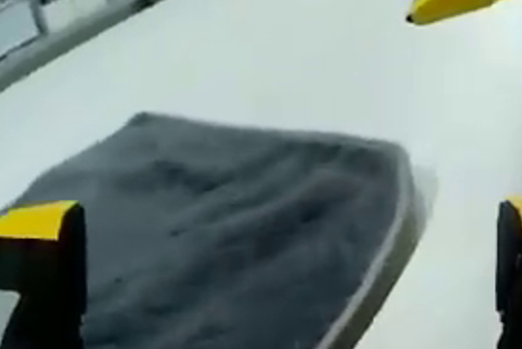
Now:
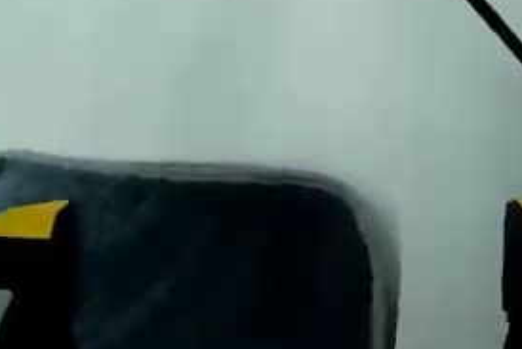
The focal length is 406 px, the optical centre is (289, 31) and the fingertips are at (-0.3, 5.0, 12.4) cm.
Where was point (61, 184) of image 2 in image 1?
[183, 132]
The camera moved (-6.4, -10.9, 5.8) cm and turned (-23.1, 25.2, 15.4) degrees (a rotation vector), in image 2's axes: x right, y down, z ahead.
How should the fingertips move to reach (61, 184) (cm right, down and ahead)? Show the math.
Same point in image 1: (183, 132)
Lens distortion: too large to triangulate
Estimated depth ≈ 24.6 cm
Right of the camera ≈ -16.5 cm
Down from the camera ≈ 11.0 cm
From the fingertips = (right, down, depth) - fingertips = (-16.5, 11.0, 24.6) - (-0.3, 5.0, 12.4) = (-16.2, 6.0, 12.2) cm
Would the fingertips close on that exact spot? no
